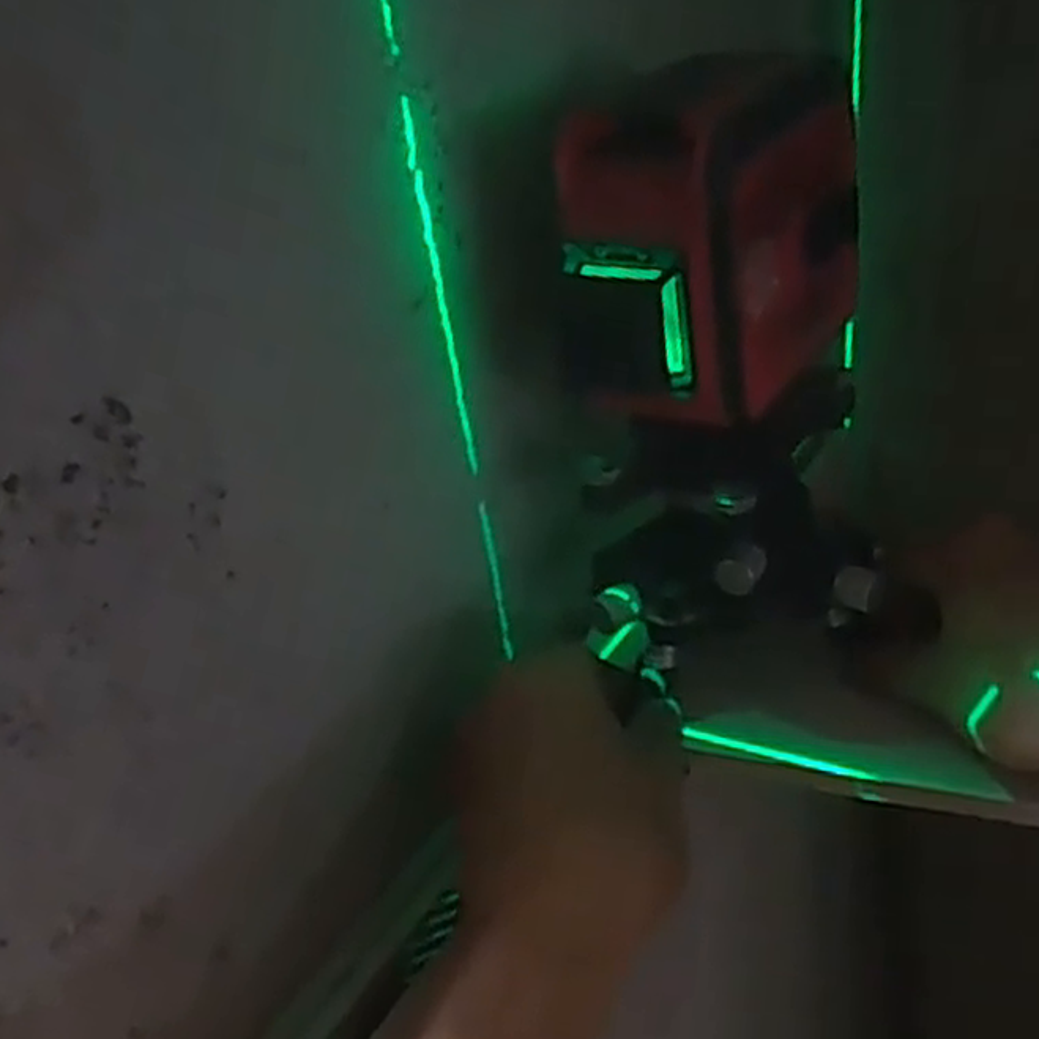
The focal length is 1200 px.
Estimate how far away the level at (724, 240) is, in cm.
40.1
